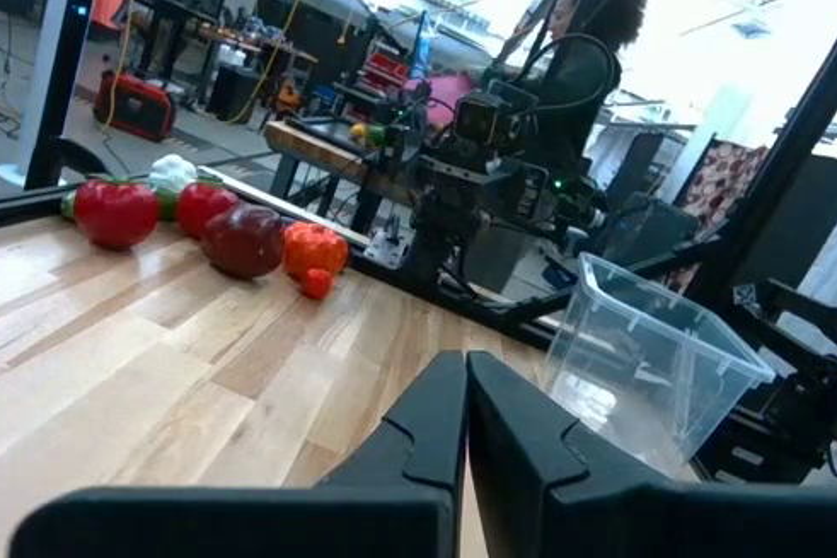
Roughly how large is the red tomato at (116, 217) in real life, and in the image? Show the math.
Real span ≈ 6.2 cm
Edge pixels: (116, 181), (116, 248)
Span in the image = 248 - 181 = 67 px
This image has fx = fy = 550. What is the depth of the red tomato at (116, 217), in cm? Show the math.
Distance from the camera = focal length · real span / span in the image = 550 · 6.2 / 67 = 50.9 cm
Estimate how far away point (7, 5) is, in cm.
416.0
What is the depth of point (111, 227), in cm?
50.4
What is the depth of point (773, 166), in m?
0.684
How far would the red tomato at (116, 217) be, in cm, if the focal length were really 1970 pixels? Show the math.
Distance from the camera = focal length · real span / span in the image = 1970 · 6.2 / 67 = 182.3 cm
